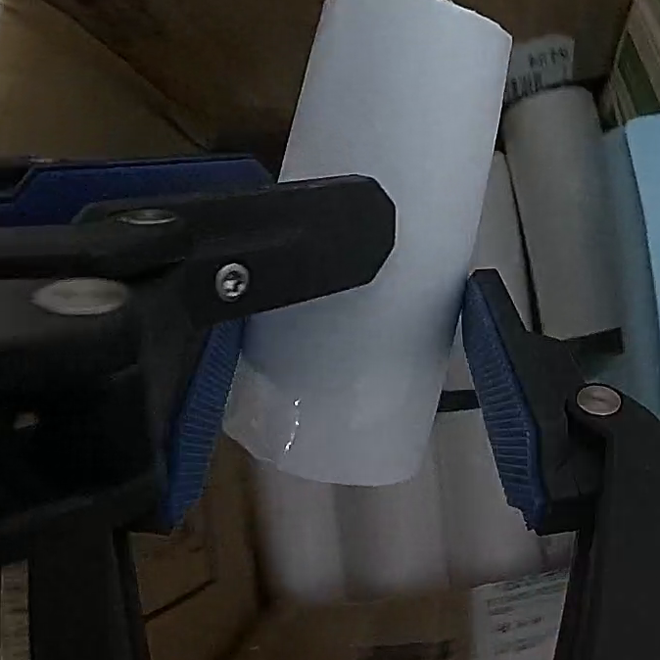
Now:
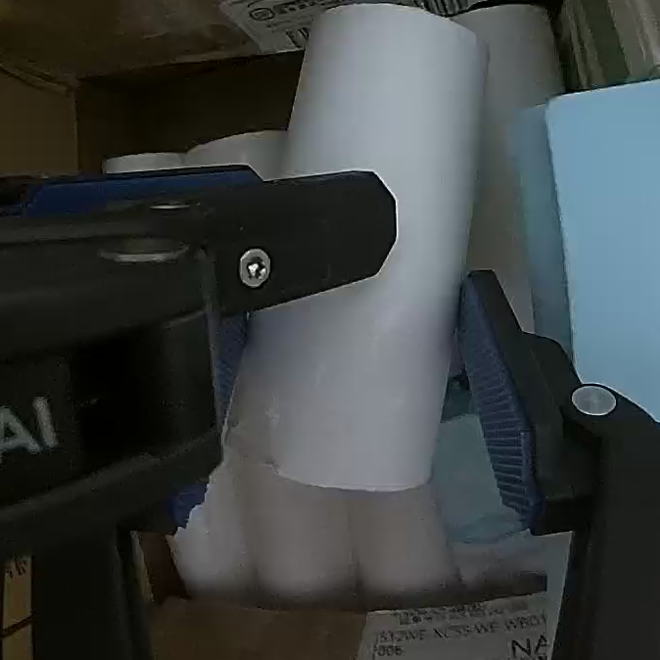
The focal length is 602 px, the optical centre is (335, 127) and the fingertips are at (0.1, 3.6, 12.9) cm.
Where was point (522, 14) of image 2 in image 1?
[577, 95]
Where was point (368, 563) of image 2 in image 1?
[457, 546]
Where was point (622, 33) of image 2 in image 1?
[658, 91]
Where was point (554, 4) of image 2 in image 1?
[598, 88]
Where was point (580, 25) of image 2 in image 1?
[620, 97]
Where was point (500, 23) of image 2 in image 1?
[562, 101]
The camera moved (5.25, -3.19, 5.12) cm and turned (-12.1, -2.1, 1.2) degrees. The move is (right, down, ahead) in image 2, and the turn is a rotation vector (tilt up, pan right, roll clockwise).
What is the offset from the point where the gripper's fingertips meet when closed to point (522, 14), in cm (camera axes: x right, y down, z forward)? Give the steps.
Match in image 1: (577, 95)
Lens distortion: too large to triangulate
Depth by eye: about 17.3 cm
Right of the camera: about 5.6 cm
Down from the camera: about -3.4 cm
Offset = (right, down, depth) - fingertips = (5.6, -3.4, 17.3) - (0.1, 3.6, 12.9) = (5.5, -7.0, 4.4) cm
Between the fingers? no
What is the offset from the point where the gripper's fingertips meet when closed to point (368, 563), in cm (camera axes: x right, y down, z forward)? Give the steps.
Match in image 1: (457, 546)
Lens distortion: significant, but it mostly cancels in the depth
Corrected for the turn = (457, 546) rotated by (12.1, 2.1, -1.2) degrees = (472, 379)
Disparity in y = 379 - 563 = -184 px
Pixels from centre = 379 - 127 = 252 px
Depth = (focal length * move down - pixels from centre * move ahead) / disparity = (602 * (-3.19) - 252 * 5.12) / (-184) = (-1920.38 - 1290.24) / (-184) = -3210.62 / (-184) = 17.4 cm
Right of the camera: about 1.2 cm
Down from the camera: about 15.6 cm
Offset = (right, down, depth) - fingertips = (1.2, 15.6, 17.4) - (0.1, 3.6, 12.9) = (1.1, 12.0, 4.5) cm
Between the fingers? no
